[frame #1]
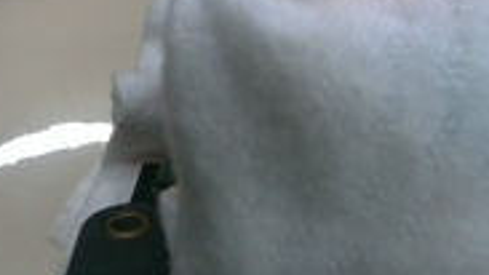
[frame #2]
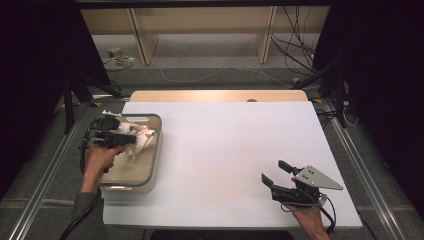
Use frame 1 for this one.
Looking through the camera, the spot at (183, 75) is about 0.06 metres away.
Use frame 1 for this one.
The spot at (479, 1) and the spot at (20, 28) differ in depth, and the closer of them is the spot at (479, 1).
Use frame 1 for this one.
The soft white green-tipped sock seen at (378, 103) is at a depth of 0.06 metres.
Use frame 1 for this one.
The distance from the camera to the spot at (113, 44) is 0.20 metres.
